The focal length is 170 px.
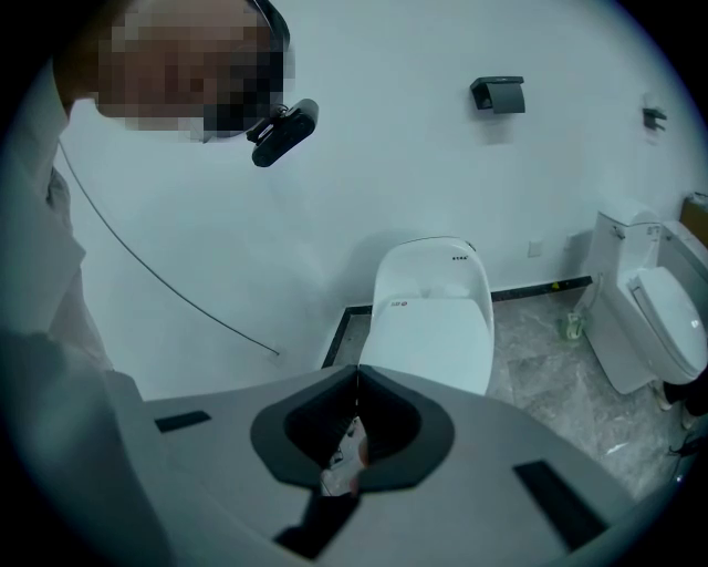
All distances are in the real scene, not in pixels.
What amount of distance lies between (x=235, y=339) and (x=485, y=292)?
2.958 feet

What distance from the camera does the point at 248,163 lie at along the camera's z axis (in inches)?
25.03

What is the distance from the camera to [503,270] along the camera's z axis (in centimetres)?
74.2

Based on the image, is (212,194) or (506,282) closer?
(212,194)

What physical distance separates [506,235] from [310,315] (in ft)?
3.67

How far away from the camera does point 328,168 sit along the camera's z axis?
0.66 m

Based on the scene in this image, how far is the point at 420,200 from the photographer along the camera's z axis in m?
0.66

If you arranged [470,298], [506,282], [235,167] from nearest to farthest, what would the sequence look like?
1. [470,298]
2. [235,167]
3. [506,282]

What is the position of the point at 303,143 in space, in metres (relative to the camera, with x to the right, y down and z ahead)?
(-0.246, -0.628, 0.595)

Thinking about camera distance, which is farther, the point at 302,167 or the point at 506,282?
the point at 506,282

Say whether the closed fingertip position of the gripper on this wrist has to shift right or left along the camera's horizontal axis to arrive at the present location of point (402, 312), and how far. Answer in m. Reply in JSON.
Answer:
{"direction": "right", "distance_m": 0.157}

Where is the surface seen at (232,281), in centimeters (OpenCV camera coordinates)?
(-50.8, -1.1, 58.2)

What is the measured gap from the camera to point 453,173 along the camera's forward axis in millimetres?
548

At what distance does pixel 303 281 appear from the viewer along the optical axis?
943mm

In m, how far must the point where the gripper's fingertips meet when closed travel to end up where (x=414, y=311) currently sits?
0.48

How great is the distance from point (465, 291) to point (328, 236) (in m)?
0.72

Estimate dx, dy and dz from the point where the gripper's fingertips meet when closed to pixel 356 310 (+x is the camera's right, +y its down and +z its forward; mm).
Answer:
(-9, 146, 1157)

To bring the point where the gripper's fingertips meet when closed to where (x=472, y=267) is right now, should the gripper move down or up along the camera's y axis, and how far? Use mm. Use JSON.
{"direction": "up", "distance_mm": 107}

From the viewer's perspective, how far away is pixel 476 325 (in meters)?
0.42

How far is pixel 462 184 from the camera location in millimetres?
563

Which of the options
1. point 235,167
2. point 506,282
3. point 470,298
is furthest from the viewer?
point 506,282

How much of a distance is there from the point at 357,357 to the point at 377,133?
116.3cm

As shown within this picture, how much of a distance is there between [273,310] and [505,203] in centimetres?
115.6

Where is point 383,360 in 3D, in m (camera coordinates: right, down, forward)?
(0.074, 0.229, 0.477)

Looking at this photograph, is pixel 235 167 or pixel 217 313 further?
pixel 235 167

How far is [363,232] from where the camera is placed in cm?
83.3

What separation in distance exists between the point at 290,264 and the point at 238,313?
0.38 metres
